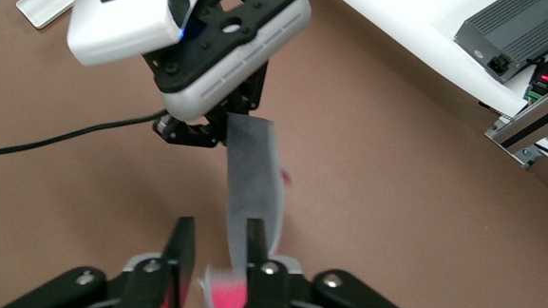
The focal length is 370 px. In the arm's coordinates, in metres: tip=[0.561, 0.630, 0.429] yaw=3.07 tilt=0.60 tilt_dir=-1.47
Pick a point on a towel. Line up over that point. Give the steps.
Towel: at (253, 162)
Spot straight below the gripper: (271, 276)
Offset right in the picture ~ 0.006 m (as if seen from straight overhead; perspective puts the point's pixel left of the landing spot)
Offset up in the picture ~ 0.072 m
Picture right, in the arm's axes = (cos(yaw), sin(yaw)) = (cos(3.07), sin(3.07)) = (-0.997, 0.072)
Picture up, in the arm's axes = (-sin(yaw), cos(yaw)) = (-0.072, -0.997)
Move = offset right * picture right + offset up * picture up = 0.006 * (-0.997, 0.072) + 0.072 * (-0.072, -0.997) = (-0.011, -0.071) m
New position = tip + move = (0.561, 0.630) + (-0.011, -0.071) = (0.550, 0.559) m
Length of the move = sqrt((-0.011)**2 + (-0.071)**2) = 0.072 m
Lined up to begin with (within 0.02 m)? 0.072 >= 0.02, so no
